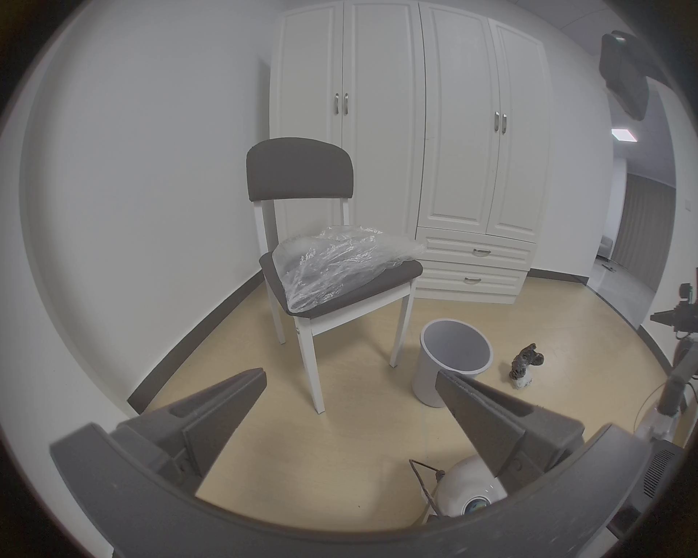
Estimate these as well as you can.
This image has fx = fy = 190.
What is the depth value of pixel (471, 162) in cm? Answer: 73.1 centimetres
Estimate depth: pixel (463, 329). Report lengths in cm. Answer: 56.8 centimetres
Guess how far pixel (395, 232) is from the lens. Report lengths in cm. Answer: 97.1 centimetres
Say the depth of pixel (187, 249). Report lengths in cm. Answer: 66.4 centimetres
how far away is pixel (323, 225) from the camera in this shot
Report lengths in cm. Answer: 100.9 centimetres
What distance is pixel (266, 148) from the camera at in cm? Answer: 47.4 centimetres
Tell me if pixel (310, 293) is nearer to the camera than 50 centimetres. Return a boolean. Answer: true
